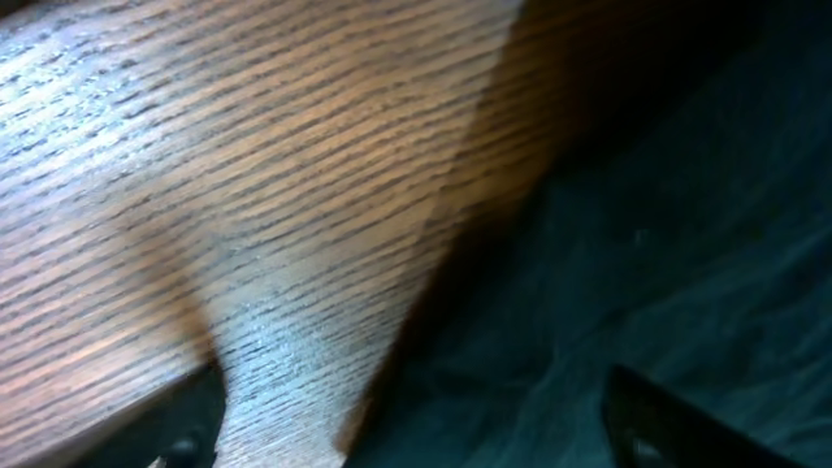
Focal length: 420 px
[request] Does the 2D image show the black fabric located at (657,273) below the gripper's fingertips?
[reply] no
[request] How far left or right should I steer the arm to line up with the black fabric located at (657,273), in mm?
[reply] 62 mm to the right
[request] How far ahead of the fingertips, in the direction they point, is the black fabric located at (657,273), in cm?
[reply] approximately 2.2 cm
